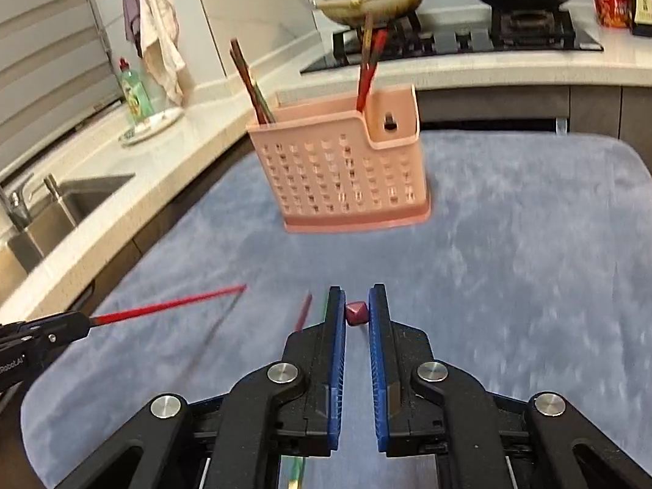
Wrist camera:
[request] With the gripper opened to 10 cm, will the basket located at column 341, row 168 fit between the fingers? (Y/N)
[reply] N
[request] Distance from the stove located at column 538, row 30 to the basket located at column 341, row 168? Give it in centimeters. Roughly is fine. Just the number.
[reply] 75
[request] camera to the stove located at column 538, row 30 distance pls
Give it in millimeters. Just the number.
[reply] 821
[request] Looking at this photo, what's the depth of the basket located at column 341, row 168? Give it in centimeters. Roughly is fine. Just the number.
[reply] 41
